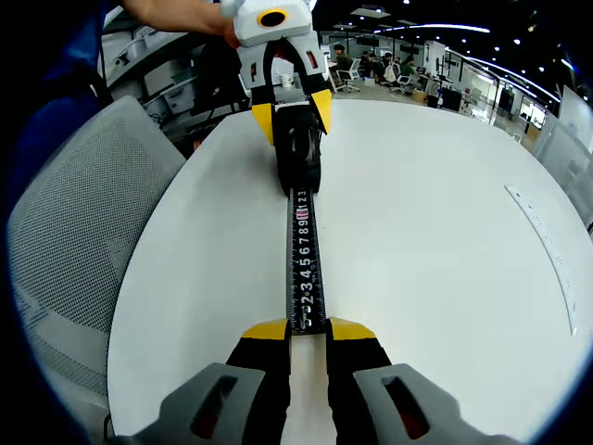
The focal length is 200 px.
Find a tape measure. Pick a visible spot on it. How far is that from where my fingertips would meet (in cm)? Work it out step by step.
Where the fingertips would meet: pixel (310, 317), depth: about 12.5 cm
Tape measure: pixel (306, 283), depth: about 13.1 cm
Forward = object depth - fingertip depth = 13.1 - 12.5 = 0.6 cm
Right of the fingertips: about -0.3 cm
Down from the fingertips: about -2.4 cm
Straight-line distance = sqrt(forward^2 + right^2 + down^2) = sqrt(0.6^2 + (-0.3)^2 + (-2.4)^2) = 2.5 cm
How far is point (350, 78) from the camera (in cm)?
322.8
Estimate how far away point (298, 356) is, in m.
0.111
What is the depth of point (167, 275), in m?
0.159
